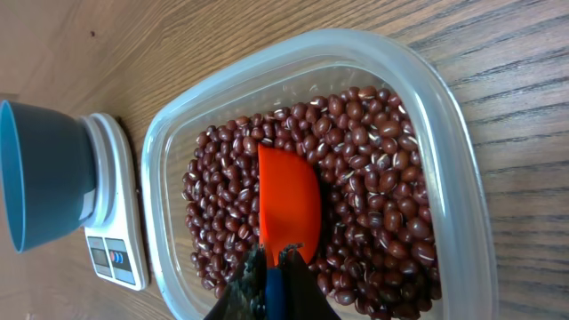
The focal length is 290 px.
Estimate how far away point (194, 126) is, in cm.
15.5
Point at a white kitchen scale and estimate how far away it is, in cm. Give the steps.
Location: (113, 235)
Opposite edges: (97, 114), (120, 284)
Size in pixels = √((120 - 97)² + (284 - 114)²) = 172 px
True size ≈ 21.4 cm
Distance = focal length · true size / size in pixels = 290 · 21.4 / 172 = 36.1 cm
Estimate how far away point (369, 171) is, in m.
0.114
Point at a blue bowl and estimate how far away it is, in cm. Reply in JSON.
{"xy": [46, 151], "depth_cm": 27.7}
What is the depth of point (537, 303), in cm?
11.2
